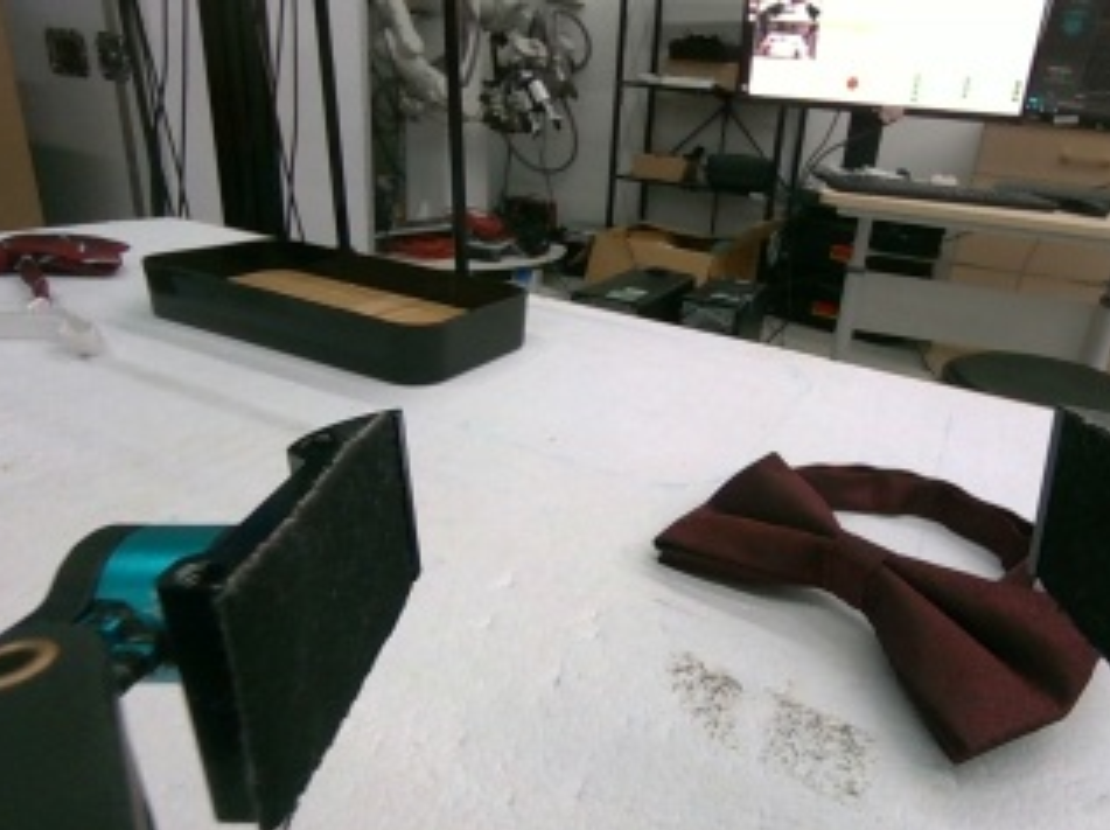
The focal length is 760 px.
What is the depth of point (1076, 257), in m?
2.069
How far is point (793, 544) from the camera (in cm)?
21.9
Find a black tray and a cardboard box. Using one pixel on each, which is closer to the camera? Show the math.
Black tray: pixel (411, 355), depth ≈ 34.8 cm
Cardboard box: pixel (642, 246), depth ≈ 269.7 cm
Comparison: 34.8 < 269.7
Closer: black tray
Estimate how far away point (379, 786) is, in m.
0.153
